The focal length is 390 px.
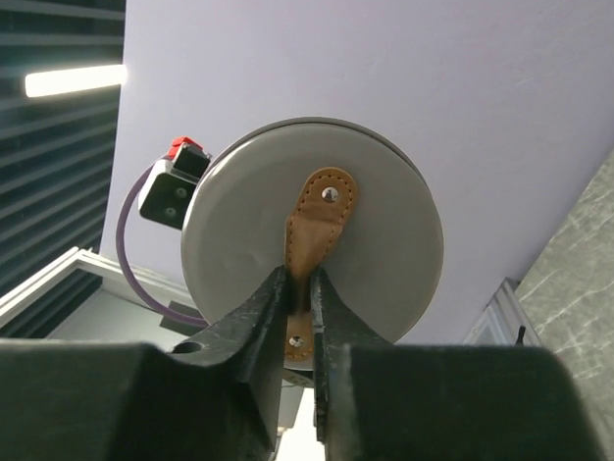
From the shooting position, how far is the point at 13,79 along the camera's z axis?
105.28 inches

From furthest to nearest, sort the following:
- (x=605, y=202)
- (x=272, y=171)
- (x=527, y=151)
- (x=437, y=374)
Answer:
1. (x=527, y=151)
2. (x=605, y=202)
3. (x=272, y=171)
4. (x=437, y=374)

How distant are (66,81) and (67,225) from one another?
5.715 ft

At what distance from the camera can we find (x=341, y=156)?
5.41 inches

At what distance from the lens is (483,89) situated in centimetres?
63.6

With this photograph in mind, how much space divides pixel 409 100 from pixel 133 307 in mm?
4415

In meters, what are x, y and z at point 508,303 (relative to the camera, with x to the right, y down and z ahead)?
(0.394, 0.143, 0.744)

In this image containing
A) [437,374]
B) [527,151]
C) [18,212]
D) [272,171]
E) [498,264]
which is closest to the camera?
[437,374]

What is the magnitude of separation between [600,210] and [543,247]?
15.7 centimetres

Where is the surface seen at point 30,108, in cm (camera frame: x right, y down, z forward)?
(-213.2, -94.4, 297.4)

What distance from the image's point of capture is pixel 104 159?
403.7 cm

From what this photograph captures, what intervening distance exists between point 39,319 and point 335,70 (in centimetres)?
465.0

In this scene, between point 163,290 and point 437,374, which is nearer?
point 437,374

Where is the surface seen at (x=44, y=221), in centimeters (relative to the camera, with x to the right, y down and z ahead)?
(-254.3, -9.1, 374.5)

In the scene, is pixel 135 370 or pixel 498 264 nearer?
pixel 135 370

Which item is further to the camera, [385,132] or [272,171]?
[385,132]

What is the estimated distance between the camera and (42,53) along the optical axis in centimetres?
275.8

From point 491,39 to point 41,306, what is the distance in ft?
15.62

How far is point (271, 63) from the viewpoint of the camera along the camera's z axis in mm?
675

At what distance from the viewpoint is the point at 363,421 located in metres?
0.03

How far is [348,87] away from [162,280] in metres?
0.60

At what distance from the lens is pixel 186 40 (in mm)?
684

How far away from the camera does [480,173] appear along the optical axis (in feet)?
2.29
